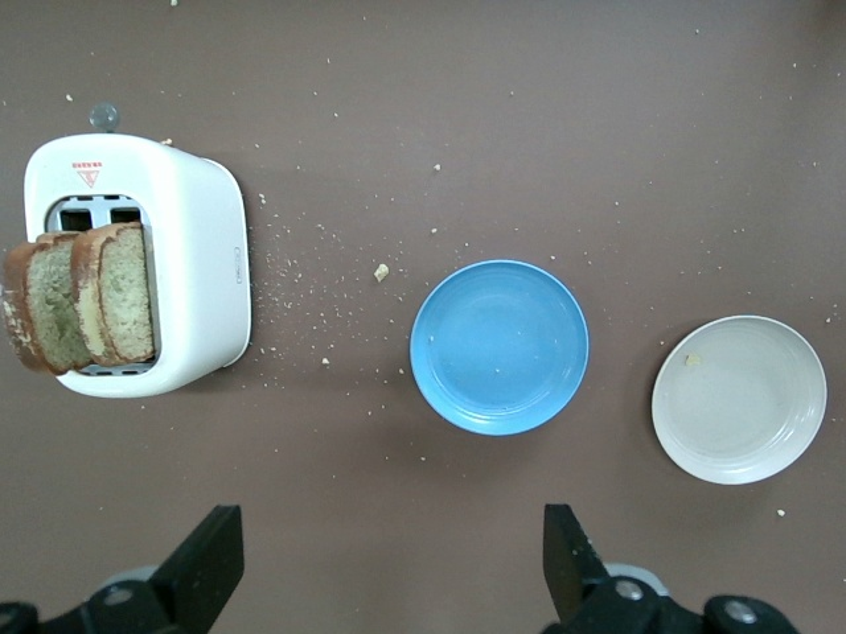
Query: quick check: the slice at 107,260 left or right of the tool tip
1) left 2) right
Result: 1
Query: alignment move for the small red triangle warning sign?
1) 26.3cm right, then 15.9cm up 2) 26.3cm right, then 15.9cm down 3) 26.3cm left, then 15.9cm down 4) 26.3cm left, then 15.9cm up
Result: 4
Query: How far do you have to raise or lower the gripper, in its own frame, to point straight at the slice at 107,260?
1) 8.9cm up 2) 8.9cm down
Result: 1
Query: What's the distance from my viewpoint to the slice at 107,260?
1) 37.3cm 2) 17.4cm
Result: 1
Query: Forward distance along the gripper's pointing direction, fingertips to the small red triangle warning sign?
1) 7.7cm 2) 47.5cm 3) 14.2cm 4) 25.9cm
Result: 4
